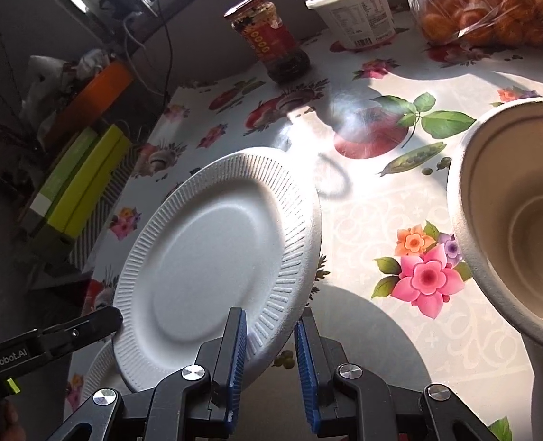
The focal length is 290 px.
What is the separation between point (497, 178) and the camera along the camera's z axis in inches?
4.48

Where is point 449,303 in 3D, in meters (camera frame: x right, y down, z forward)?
(0.092, 0.041, 0.125)

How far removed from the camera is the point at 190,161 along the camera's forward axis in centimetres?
40.3

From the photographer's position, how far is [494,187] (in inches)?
4.50

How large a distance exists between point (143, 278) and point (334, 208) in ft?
0.49

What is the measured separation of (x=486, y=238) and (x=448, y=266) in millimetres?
35

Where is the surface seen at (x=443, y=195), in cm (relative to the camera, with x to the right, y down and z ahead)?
(10.8, -1.7, 16.1)

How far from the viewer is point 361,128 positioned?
0.24m

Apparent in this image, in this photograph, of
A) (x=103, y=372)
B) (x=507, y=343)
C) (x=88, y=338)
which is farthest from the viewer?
(x=103, y=372)

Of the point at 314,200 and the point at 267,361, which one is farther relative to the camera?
the point at 314,200

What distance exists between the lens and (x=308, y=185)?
0.454 feet

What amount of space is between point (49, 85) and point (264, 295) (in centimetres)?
78.2

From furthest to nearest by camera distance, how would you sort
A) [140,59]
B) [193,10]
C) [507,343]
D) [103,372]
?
[140,59]
[193,10]
[103,372]
[507,343]

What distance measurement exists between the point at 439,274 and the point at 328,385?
0.10 m

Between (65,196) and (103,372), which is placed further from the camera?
(65,196)

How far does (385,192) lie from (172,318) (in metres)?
0.16

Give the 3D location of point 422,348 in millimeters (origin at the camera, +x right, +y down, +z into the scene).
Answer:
(75, 62, 120)

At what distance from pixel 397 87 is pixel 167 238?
253 mm

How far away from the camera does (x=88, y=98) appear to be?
51.0 cm

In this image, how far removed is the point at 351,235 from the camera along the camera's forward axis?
0.606 ft

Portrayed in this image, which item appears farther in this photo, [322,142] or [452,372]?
[322,142]

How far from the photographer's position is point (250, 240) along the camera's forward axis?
0.16 meters

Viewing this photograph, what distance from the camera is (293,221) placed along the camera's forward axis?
13.8 centimetres
